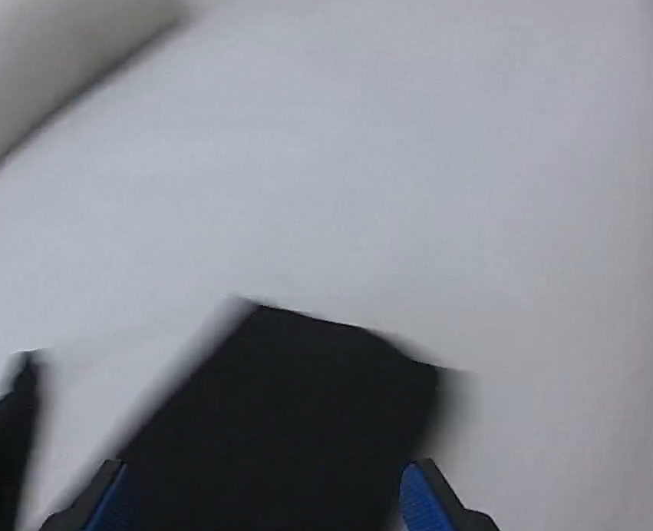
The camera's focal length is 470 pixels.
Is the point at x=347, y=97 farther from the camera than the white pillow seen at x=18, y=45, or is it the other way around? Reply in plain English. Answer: Comparing the white pillow seen at x=18, y=45 and the point at x=347, y=97, the more distant object is the white pillow seen at x=18, y=45.
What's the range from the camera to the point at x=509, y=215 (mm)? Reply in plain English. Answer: The distance between the lens and the point at x=509, y=215 is 301 millimetres.
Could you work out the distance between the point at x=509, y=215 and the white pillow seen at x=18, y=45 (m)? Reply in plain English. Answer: In the real scene, the point at x=509, y=215 and the white pillow seen at x=18, y=45 are separated by 0.940 metres, point to point.
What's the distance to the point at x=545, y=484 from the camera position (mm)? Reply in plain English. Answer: Measured from the camera, the point at x=545, y=484 is 180 millimetres away.
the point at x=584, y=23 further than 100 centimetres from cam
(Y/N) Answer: N.
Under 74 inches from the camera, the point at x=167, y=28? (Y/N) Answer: Y.
